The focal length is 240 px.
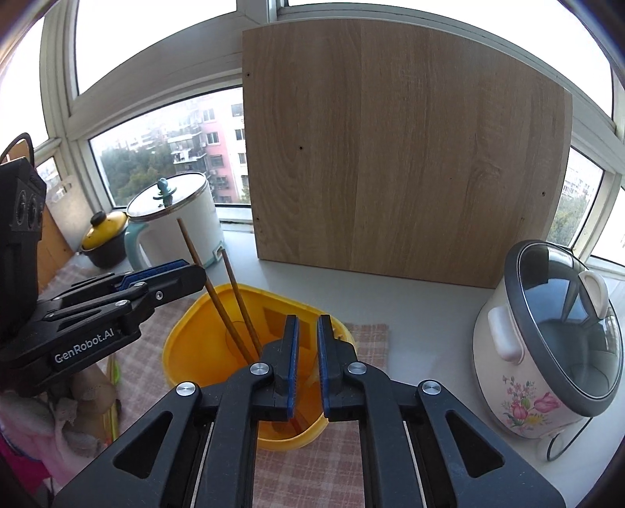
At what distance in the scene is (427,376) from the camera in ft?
0.879

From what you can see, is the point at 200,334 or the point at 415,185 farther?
the point at 415,185

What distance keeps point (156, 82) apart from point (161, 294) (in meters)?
0.464

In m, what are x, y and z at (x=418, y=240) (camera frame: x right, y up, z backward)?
(0.176, 0.031, -0.356)

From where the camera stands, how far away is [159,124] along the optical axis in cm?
43.4

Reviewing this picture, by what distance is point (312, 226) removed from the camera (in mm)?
389

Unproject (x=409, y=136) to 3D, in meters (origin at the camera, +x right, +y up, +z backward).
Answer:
(0.137, 0.168, -0.274)

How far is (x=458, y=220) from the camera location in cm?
31.9

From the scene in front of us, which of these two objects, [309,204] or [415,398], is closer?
[415,398]

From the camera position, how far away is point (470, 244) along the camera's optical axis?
333 mm

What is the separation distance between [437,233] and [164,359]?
0.390m

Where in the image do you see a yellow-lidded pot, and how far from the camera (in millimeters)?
(103, 234), 409 millimeters

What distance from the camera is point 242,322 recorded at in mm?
227

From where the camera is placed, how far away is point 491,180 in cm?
26.8

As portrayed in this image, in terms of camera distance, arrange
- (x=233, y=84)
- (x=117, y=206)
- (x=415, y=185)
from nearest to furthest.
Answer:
(x=415, y=185) → (x=233, y=84) → (x=117, y=206)

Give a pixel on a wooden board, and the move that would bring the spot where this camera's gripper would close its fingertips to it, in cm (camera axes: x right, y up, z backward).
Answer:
(402, 156), offset (12.9, 18.0, -16.3)

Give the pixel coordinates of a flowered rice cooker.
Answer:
[547, 344]

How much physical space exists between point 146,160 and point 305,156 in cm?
49.6

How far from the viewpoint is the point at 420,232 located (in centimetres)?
34.8

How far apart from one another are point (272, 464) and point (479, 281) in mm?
440
